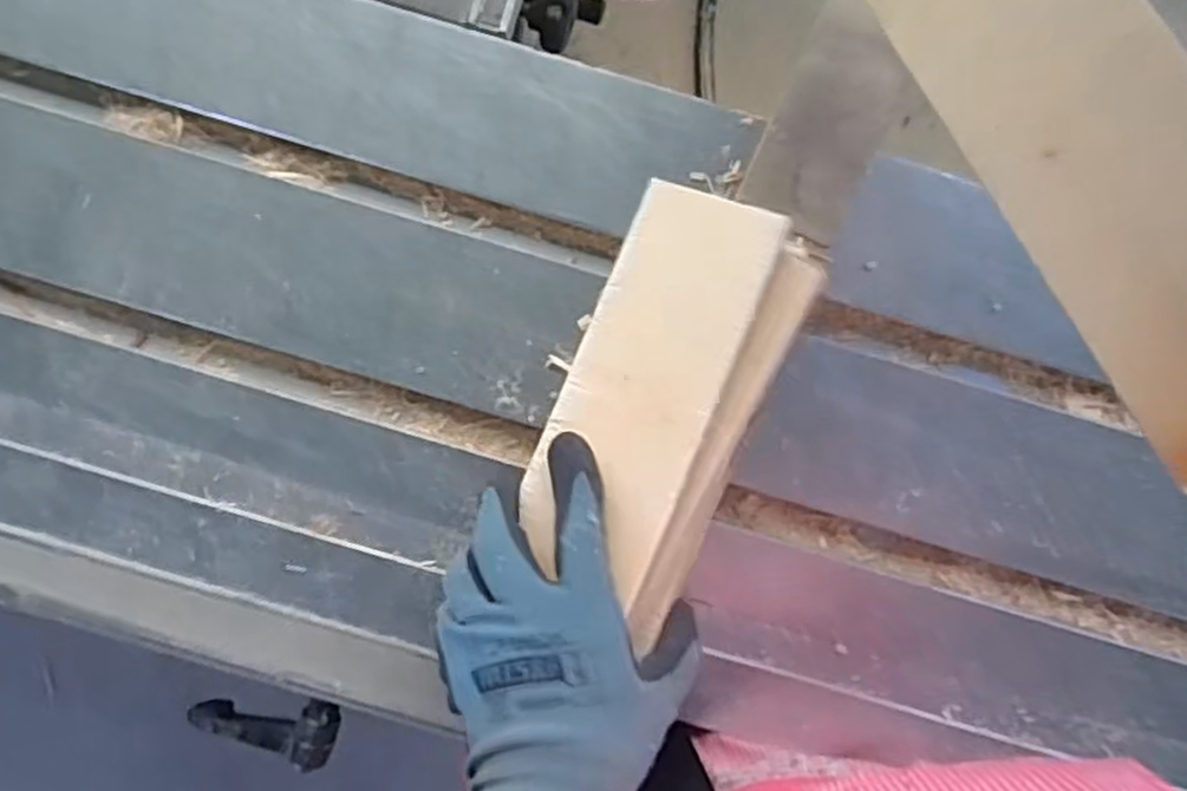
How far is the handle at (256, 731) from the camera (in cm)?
46.8
